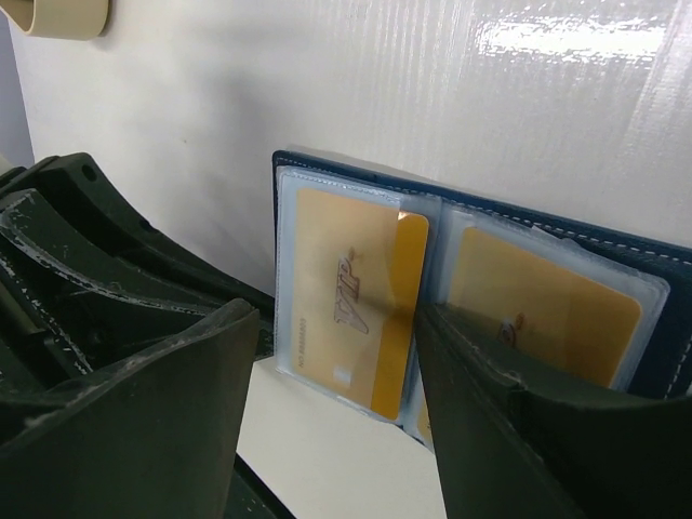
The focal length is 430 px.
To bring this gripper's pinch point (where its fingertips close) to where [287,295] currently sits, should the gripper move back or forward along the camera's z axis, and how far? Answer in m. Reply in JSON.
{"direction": "forward", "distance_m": 0.035}

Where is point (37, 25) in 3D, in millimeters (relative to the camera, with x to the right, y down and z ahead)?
(-182, -137, 250)

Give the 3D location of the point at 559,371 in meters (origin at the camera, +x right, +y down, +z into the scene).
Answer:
(0.043, 0.023, 0.083)

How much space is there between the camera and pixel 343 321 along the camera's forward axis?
0.17 meters

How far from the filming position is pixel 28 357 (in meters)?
0.15

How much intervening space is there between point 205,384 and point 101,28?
0.28m

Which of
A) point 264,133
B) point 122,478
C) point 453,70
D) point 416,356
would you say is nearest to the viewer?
point 122,478

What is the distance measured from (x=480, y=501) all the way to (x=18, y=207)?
0.16 meters

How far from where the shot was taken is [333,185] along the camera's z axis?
6.10 inches

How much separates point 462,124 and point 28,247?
148mm

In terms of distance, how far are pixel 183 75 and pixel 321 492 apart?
24.3 cm

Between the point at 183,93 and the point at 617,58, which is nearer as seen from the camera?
the point at 617,58

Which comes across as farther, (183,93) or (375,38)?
(183,93)

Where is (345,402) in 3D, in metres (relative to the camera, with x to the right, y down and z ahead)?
(0.001, 0.062, 0.179)

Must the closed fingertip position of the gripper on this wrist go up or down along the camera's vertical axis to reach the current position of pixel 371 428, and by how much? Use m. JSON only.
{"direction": "down", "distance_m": 0.060}

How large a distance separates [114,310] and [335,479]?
0.463ft

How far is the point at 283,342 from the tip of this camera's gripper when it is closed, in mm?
54

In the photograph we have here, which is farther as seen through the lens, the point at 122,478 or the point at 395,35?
the point at 395,35

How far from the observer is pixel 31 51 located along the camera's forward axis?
40.7 centimetres

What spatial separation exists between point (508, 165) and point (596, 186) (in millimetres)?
24

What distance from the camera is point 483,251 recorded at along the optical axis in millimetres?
127

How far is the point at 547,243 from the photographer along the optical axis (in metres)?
0.12

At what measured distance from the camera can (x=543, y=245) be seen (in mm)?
116

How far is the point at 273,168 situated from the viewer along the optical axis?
7.63 inches

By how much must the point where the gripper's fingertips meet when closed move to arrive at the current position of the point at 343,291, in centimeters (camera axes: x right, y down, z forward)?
(0.2, -0.5, 1.4)

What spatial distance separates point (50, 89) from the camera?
39.5 centimetres

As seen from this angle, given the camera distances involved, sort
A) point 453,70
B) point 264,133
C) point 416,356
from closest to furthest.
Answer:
point 453,70 → point 416,356 → point 264,133
